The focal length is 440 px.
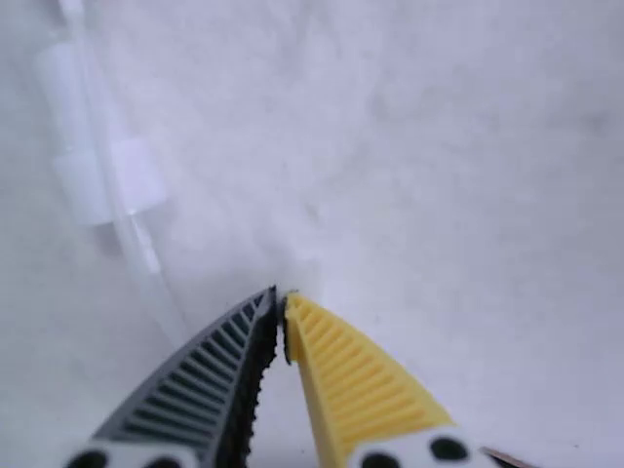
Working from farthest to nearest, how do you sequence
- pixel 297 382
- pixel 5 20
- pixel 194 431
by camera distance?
pixel 297 382 → pixel 5 20 → pixel 194 431

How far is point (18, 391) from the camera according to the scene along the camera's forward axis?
5.92 inches

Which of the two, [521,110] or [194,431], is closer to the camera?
[194,431]

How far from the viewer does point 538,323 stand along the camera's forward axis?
13.4 cm

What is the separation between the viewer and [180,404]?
8.4cm

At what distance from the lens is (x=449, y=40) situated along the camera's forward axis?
0.360 ft

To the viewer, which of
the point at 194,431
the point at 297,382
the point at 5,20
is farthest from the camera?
the point at 297,382

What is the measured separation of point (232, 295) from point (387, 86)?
0.075 meters

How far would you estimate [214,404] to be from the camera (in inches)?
3.36

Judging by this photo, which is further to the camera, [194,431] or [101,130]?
[101,130]

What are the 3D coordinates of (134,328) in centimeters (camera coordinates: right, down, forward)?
(-5.7, 2.9, 14.0)

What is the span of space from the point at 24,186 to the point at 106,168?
0.084ft

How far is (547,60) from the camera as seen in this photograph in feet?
0.361

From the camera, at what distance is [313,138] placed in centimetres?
11.9

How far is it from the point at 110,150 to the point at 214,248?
39 millimetres

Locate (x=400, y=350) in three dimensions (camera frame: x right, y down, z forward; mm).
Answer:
(27, 36, 139)

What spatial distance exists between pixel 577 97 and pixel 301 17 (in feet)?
0.239

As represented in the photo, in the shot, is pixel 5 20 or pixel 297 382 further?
pixel 297 382

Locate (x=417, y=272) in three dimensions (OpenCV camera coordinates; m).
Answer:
(0.031, 0.011, 0.130)

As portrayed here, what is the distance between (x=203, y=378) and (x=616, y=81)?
0.123 metres

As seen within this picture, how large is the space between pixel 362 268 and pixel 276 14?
7.2 cm

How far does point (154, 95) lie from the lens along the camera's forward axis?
0.117m

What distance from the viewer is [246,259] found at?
0.429 ft
